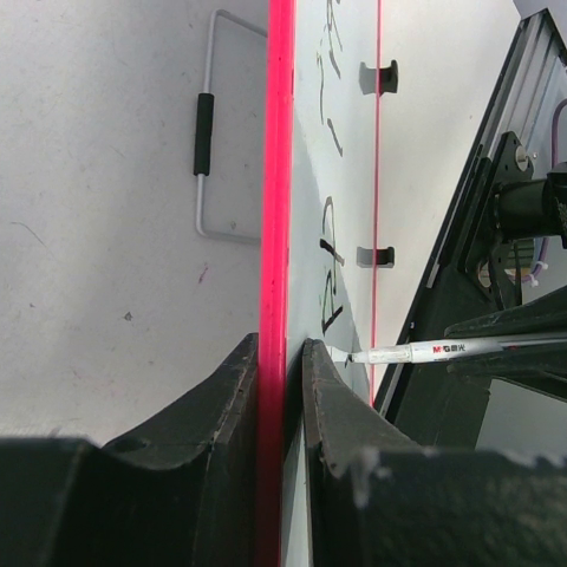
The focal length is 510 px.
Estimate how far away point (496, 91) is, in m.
0.591
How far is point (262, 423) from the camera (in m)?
0.115
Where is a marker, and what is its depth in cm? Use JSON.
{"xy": [430, 351], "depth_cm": 24.6}
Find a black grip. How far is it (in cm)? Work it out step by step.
Pixel: (204, 105)
Edges: (201, 173), (206, 93)
Size in pixels = √((206 - 201)² + (173 - 93)²) = 80 px
Physical size ≈ 5.3 cm
Distance from the camera = focal length · physical size / size in pixels = 510 · 5.3 / 80 = 33.8 cm
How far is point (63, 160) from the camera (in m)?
0.277
